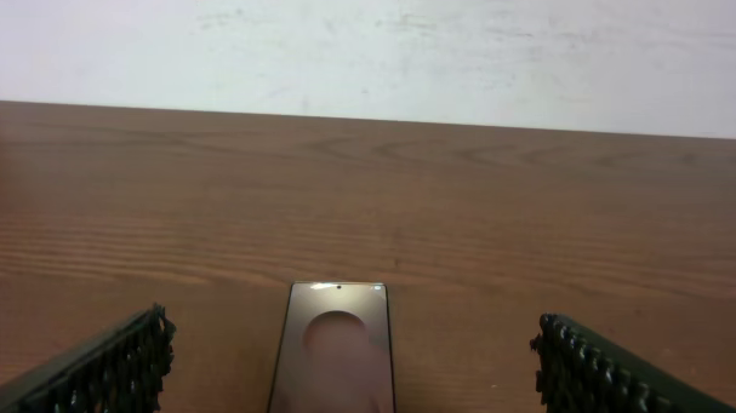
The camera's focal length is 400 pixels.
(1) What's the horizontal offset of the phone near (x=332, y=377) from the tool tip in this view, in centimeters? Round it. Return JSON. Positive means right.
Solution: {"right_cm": -2}
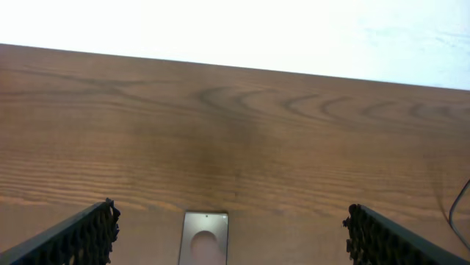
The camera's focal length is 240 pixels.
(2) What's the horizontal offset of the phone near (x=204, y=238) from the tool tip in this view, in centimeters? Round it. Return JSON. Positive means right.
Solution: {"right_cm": -5}
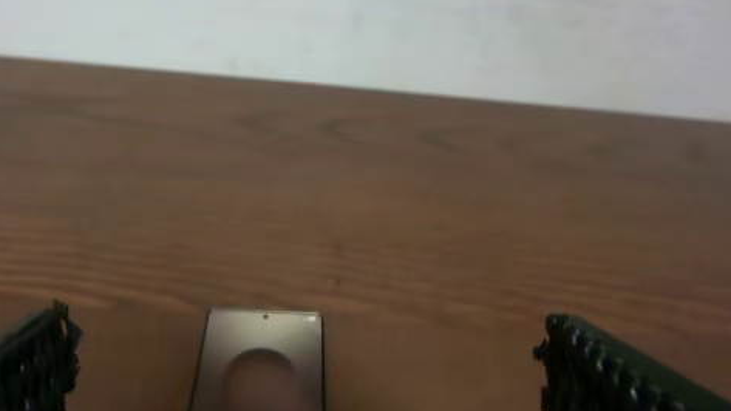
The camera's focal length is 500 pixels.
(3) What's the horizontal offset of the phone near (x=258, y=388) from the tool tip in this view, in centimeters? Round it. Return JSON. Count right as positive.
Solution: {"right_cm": -3}
